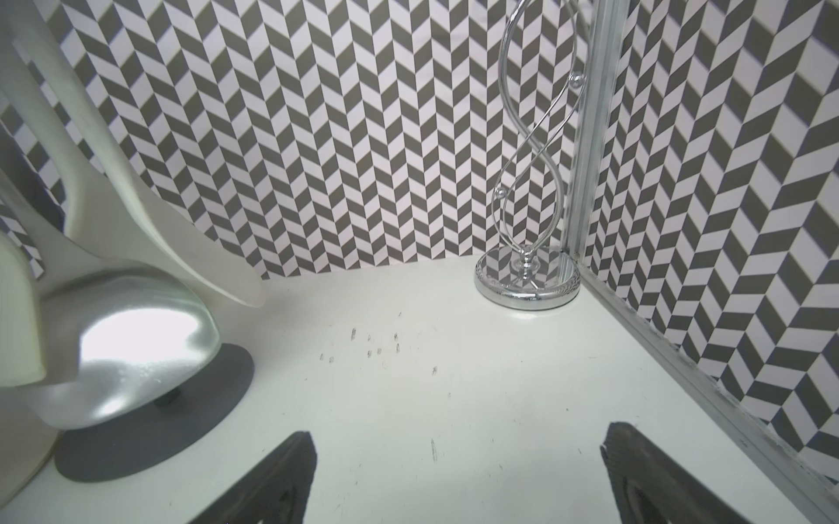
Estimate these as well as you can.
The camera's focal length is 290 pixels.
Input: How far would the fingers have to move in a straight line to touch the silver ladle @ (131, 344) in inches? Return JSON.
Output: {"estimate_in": 9.6}
